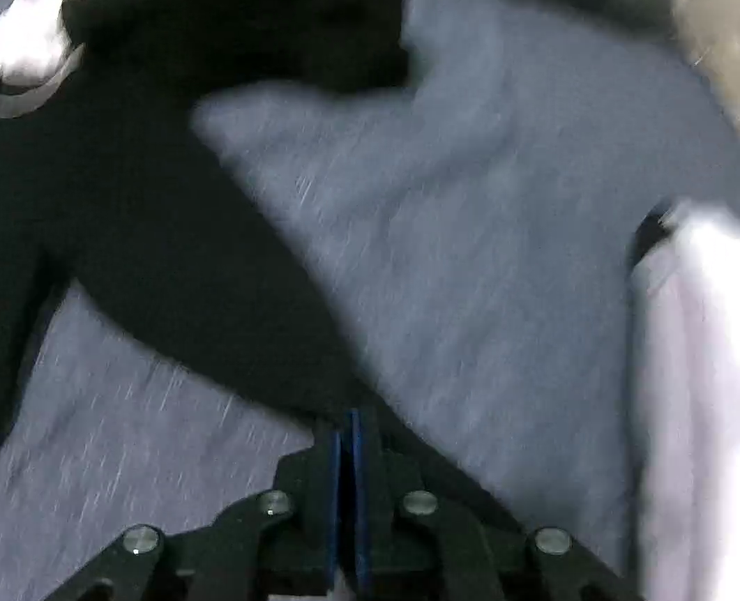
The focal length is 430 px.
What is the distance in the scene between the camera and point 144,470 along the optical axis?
191 millimetres

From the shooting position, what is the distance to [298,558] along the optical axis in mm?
66

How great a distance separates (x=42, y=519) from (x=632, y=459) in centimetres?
34.6

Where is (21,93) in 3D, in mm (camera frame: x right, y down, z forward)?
(-386, -239, 320)

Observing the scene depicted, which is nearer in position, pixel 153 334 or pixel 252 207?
pixel 153 334

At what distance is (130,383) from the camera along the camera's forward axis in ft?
0.701

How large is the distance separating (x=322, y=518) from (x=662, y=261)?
273mm

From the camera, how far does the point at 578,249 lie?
11.54 inches

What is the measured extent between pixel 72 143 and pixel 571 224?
0.413 metres

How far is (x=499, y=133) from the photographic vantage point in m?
0.353

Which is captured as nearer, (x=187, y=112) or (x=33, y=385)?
(x=33, y=385)

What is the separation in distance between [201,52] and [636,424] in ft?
1.425

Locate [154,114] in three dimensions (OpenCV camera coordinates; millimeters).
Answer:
(-180, -160, 306)

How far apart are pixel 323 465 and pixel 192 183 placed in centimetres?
24.8

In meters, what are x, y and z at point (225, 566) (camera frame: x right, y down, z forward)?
(-0.023, 0.044, 0.058)

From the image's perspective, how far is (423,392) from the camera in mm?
228

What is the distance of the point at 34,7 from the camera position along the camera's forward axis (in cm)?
40.5

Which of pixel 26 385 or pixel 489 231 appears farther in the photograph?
pixel 489 231

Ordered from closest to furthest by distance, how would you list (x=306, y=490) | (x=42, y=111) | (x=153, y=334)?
1. (x=306, y=490)
2. (x=153, y=334)
3. (x=42, y=111)

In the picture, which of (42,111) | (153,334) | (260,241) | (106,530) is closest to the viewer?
(106,530)

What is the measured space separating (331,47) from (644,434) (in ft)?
1.178

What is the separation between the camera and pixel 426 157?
1.066 feet

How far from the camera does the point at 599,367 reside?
0.244 metres
